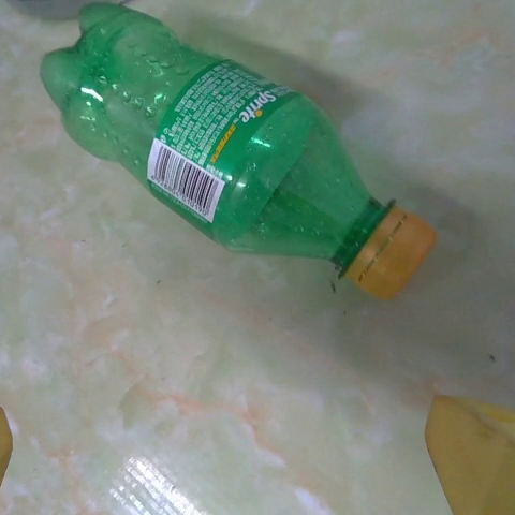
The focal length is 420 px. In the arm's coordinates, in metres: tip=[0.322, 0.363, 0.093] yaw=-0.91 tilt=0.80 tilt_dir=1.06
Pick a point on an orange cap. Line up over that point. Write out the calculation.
Orange cap: at (402, 240)
Going straight down, the gripper lands at: (291, 403)
Error right in the picture ≈ 0.047 m
Error up in the picture ≈ 0.049 m
Picture right, in the arm's axes = (cos(yaw), sin(yaw)) = (cos(-0.91), sin(-0.91)) = (0.614, -0.790)
Picture up, in the arm's axes = (-sin(yaw), cos(yaw)) = (0.790, 0.614)
Move = error right × picture right + error up × picture up = 0.047 × (0.614, -0.790) + 0.049 × (0.790, 0.614) = (0.068, -0.007) m
New position = tip + move = (0.322, 0.363) + (0.068, -0.007) = (0.390, 0.356) m
Length of the move = √(0.068² + (-0.007)²) = 0.068 m
Lined up before moving (within 0.02 m)? 0.068 ≥ 0.02, so no
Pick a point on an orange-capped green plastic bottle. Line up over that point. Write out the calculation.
Orange-capped green plastic bottle: at (233, 149)
Going straight down, the gripper lands at: (291, 403)
Error right in the picture ≈ 0.001 m
Error up in the picture ≈ 0.078 m
Picture right, in the arm's axes = (cos(yaw), sin(yaw)) = (cos(-0.91), sin(-0.91)) = (0.614, -0.790)
Picture up, in the arm's axes = (-sin(yaw), cos(yaw)) = (0.790, 0.614)
Move = error right × picture right + error up × picture up = 0.001 × (0.614, -0.790) + 0.078 × (0.790, 0.614) = (0.062, 0.047) m
New position = tip + move = (0.322, 0.363) + (0.062, 0.047) = (0.384, 0.410) m
Length of the move = √(0.062² + 0.047²) = 0.078 m
Lined up before moving (within 0.02 m)? 0.078 ≥ 0.02, so no
